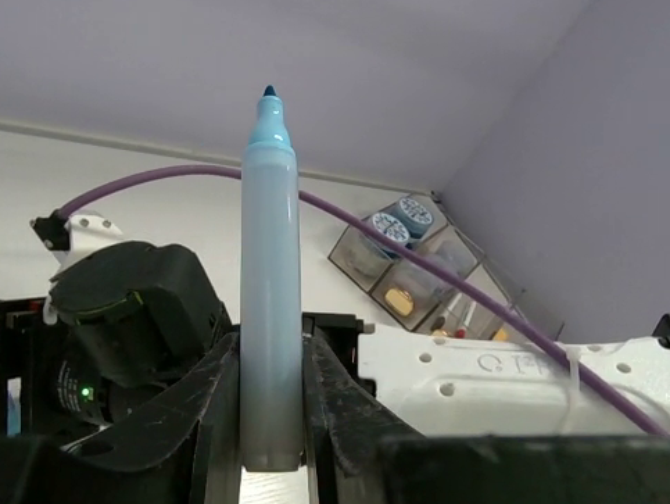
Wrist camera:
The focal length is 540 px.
**Question:** In the actual world, the surface at x=454, y=321 is how far from the surface at x=337, y=304?
**Answer:** 194 mm

**Question:** Can you tell me whether the surface at x=337, y=304 or the surface at x=312, y=178 is closer to the camera?
**Answer:** The surface at x=337, y=304

**Question:** Range to the surface at x=454, y=321?
**Answer:** 798 mm

**Question:** I need to know which of the surface at x=239, y=356 and the surface at x=652, y=45 is farther from the camera.
**Answer:** The surface at x=652, y=45

**Question:** distance from camera to the surface at x=602, y=253?
**Answer:** 890 mm

**Question:** Would you say the surface at x=495, y=57 lies more than 1400 mm from where the camera is? Return a boolean.
**Answer:** False

